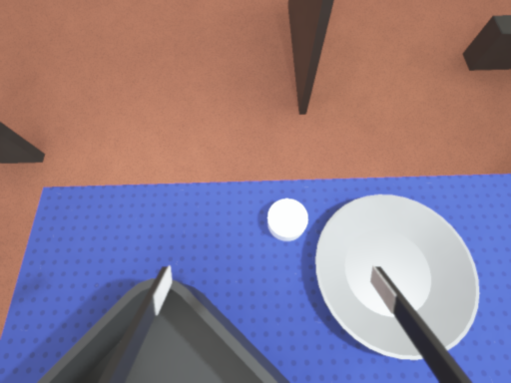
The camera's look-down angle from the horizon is 68°.
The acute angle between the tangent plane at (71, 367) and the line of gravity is 1°.
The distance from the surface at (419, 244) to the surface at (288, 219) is 15.5 cm.
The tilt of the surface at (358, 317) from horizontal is 33°.
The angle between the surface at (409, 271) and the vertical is 90°.
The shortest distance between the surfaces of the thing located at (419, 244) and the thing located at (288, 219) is 1.9 cm.
